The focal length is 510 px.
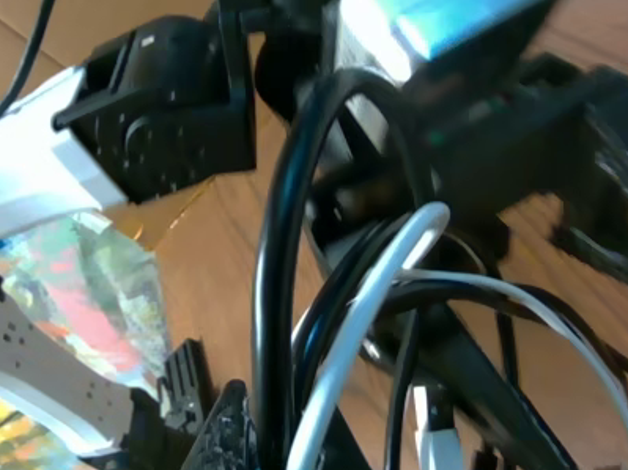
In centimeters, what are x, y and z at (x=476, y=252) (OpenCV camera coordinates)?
(5.7, 0.6, 18.7)

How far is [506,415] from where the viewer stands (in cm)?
13.4

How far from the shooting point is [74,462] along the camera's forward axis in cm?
132.2

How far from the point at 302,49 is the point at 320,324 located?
0.162m

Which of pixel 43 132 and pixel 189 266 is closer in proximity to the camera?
pixel 43 132

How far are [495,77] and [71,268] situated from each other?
41.48 inches

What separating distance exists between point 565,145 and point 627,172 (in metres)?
0.020

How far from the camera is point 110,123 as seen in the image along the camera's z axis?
0.204 meters

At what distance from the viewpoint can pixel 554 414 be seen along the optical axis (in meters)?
0.401

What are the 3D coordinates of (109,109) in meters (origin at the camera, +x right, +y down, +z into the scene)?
(-0.083, -0.051, 0.200)

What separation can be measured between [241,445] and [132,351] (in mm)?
1223

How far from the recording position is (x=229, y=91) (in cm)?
21.7

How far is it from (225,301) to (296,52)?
591 mm

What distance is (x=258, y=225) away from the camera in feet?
2.674

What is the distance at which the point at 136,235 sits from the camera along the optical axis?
1035 mm

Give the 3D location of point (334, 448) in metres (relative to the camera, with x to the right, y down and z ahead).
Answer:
(0.003, 0.029, 0.070)

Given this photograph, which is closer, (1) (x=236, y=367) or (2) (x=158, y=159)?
(2) (x=158, y=159)

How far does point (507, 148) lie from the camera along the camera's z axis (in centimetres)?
15.5

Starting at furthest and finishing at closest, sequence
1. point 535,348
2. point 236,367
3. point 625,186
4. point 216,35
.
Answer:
point 236,367 → point 535,348 → point 216,35 → point 625,186

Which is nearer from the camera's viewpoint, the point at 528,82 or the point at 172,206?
the point at 528,82

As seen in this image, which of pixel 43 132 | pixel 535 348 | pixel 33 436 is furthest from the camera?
pixel 33 436

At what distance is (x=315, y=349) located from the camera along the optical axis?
85 mm

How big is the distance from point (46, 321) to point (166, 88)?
104.7 centimetres
